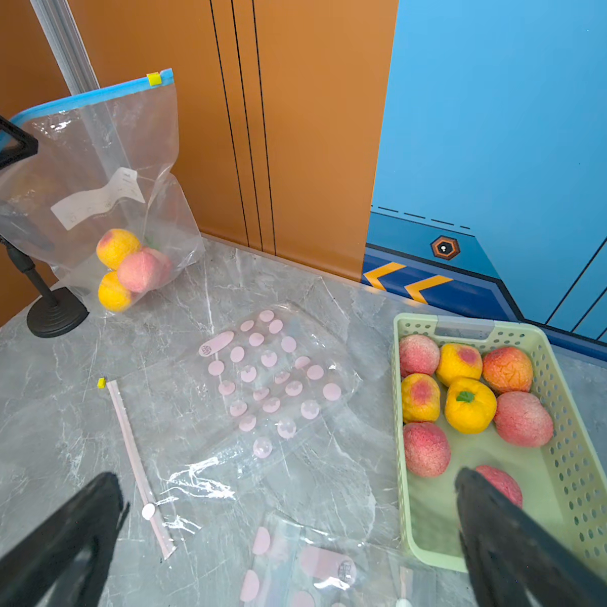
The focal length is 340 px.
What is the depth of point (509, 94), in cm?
41.2
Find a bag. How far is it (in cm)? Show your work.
Location: (87, 205)
Endpoints: (51, 102), (109, 312)
Size in the image = √((109 − 51)² + (312 − 102)²) = 218 px
Actual size ≈ 28.5 cm
Distance from the camera = focal length × actual size / size in the image = 340 × 28.5 / 218 = 44.4 cm
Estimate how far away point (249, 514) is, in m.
0.431
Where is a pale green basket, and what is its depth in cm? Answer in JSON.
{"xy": [559, 475], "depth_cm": 41.9}
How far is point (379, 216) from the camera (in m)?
0.598
